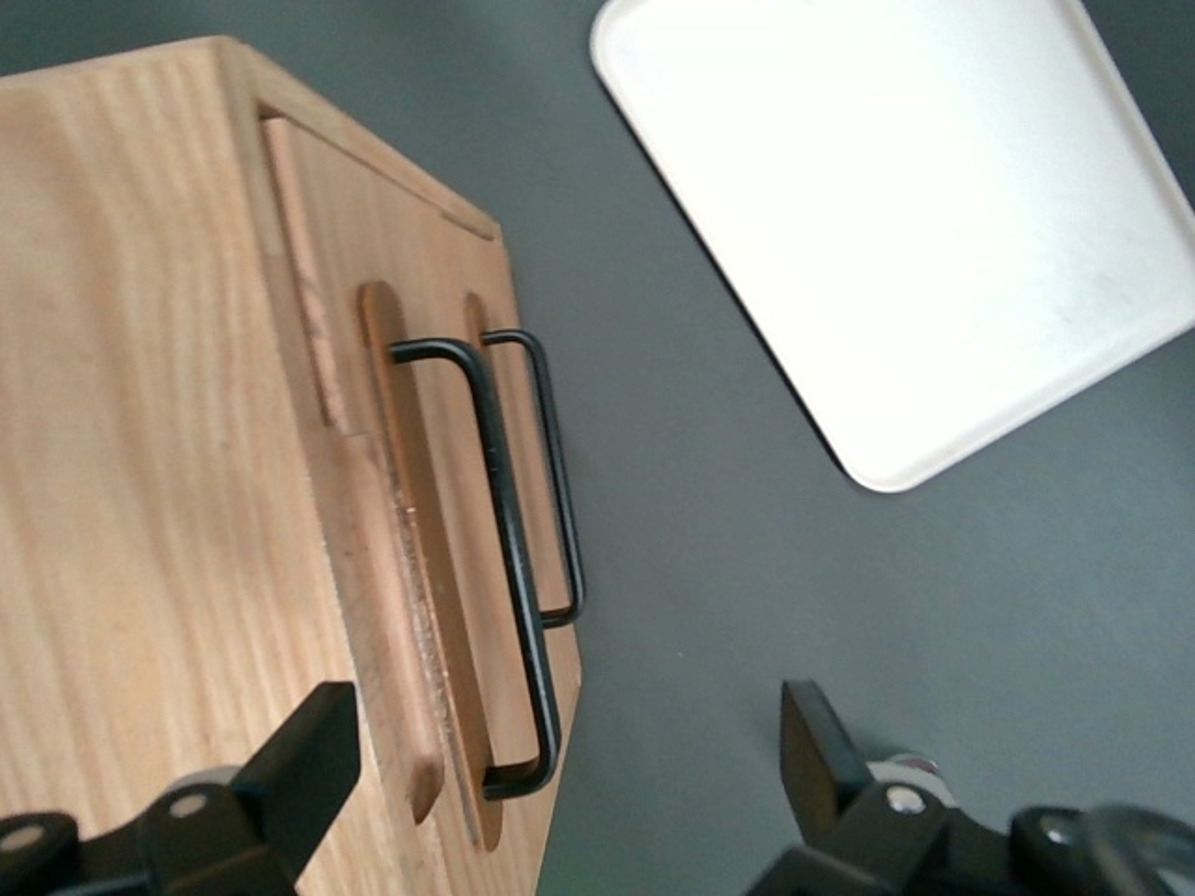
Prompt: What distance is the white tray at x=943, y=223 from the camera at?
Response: 48.3 centimetres

